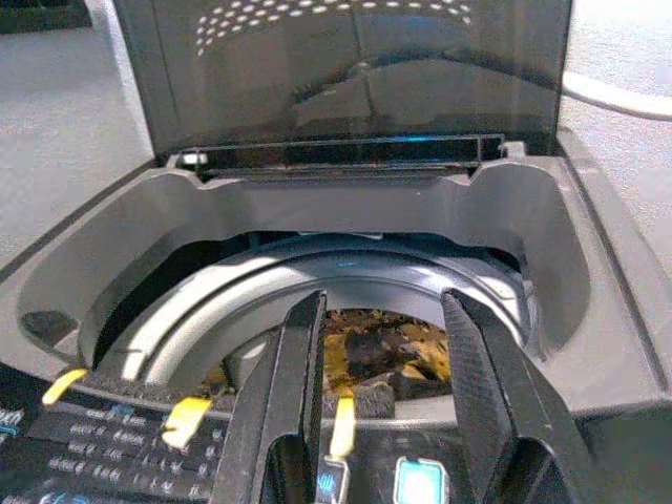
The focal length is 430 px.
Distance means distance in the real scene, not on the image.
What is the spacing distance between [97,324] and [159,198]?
15.2cm

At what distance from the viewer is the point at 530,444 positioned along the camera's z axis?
0.065 metres

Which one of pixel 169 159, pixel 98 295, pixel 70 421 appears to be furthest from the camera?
pixel 169 159

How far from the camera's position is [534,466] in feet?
0.217

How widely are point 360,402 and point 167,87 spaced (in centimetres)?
41.1

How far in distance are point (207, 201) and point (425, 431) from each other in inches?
14.73

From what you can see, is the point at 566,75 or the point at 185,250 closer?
the point at 566,75

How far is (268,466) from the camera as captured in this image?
0.065 metres

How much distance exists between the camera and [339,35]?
1.301 feet

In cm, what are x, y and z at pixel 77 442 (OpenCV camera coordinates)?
(-12.0, 9.1, 19.7)

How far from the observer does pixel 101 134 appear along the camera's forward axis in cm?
59.4

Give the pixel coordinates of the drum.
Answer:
(357, 347)

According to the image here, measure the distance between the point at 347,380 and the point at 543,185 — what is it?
520mm

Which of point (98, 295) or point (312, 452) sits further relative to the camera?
point (98, 295)

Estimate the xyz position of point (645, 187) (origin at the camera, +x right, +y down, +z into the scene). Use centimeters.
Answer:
(39.4, -7.5, 53.8)

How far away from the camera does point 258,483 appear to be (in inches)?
2.42

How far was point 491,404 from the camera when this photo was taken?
0.074 m

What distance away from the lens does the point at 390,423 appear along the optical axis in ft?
0.562
